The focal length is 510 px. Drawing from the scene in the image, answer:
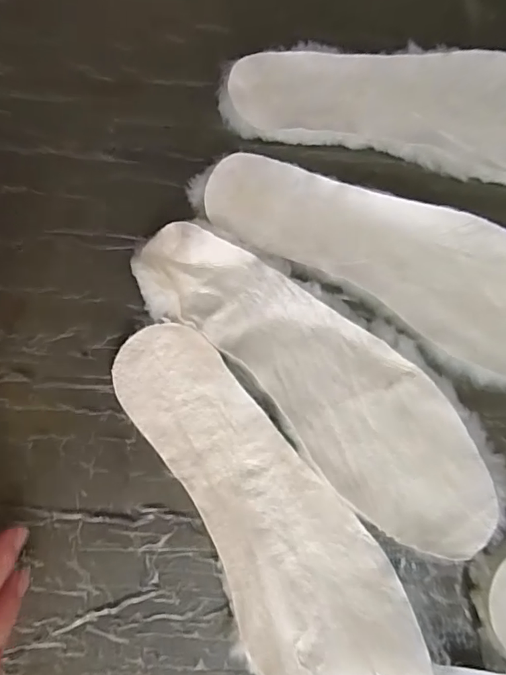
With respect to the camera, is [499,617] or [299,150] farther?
[299,150]

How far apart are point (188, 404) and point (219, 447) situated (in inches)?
1.28

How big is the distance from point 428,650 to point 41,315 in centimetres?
30.3

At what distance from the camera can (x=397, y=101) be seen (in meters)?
0.36

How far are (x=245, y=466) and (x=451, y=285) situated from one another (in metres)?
0.18

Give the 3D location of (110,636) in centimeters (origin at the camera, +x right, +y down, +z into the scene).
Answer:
(-8.7, 17.6, 30.8)

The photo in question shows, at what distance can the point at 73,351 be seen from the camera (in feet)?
1.08

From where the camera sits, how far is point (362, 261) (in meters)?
0.34

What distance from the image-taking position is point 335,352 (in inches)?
13.17

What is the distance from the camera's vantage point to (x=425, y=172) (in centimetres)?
37.5

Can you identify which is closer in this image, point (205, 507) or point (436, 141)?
point (205, 507)

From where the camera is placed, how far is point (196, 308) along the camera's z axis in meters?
0.32

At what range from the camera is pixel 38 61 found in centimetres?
34.6

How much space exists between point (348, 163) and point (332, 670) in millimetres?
324

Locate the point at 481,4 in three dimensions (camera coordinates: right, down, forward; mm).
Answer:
(174, -260, 397)

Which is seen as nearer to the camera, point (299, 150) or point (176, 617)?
point (176, 617)

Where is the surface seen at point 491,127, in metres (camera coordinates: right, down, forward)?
(0.167, -0.152, 0.372)

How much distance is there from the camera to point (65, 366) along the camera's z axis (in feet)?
1.07

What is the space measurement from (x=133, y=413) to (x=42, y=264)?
0.397ft

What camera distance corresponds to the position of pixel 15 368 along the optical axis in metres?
0.32

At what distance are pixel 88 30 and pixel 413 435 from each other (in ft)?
1.21
